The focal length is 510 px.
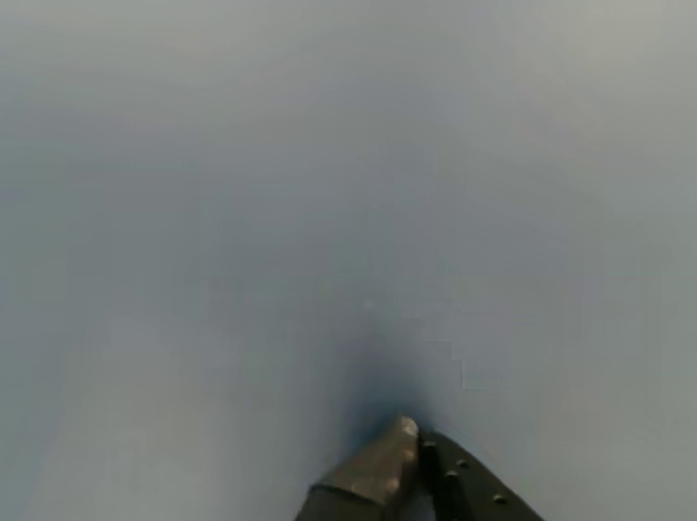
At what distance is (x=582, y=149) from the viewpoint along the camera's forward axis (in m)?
0.14

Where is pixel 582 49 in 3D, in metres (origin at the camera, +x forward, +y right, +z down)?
(0.142, 0.064, -0.058)

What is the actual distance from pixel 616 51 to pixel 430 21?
0.05 metres

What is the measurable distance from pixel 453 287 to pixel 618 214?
0.152 feet

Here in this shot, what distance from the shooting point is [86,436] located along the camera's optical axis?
0.13 m

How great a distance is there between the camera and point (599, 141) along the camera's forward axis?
0.454 feet

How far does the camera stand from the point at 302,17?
0.14 m

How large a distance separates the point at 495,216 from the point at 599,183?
2.8cm

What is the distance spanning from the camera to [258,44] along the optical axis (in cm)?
14.3

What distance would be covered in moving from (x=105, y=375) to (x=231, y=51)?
0.10 metres

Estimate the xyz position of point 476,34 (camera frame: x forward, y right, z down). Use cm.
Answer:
(14.3, 3.5, -6.3)

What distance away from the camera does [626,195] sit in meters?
0.14

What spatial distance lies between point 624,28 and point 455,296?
88 millimetres

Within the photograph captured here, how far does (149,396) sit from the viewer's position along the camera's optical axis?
13.0cm

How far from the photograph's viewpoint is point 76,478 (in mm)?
128

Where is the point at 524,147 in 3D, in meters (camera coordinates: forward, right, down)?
(0.139, 0.046, -0.030)

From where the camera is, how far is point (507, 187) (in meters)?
0.14
